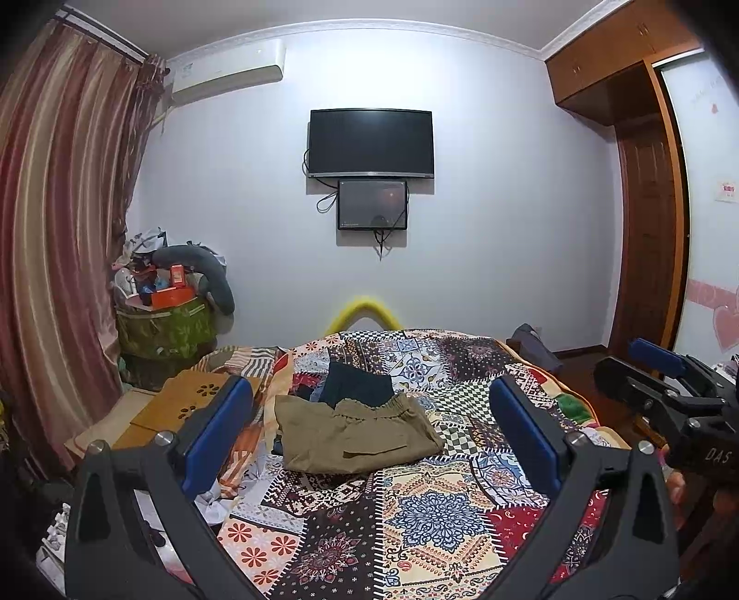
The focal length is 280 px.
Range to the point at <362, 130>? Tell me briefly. Maybe 145 centimeters.
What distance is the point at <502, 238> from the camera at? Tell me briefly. About 170 centimeters.
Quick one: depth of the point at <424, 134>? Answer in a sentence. That's 147 centimeters.
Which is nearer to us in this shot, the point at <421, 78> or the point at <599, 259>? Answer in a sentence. That would be the point at <421, 78>.
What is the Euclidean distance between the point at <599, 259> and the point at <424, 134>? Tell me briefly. 173 centimeters
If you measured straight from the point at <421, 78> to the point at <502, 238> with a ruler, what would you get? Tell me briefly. Roughly 121 centimeters.
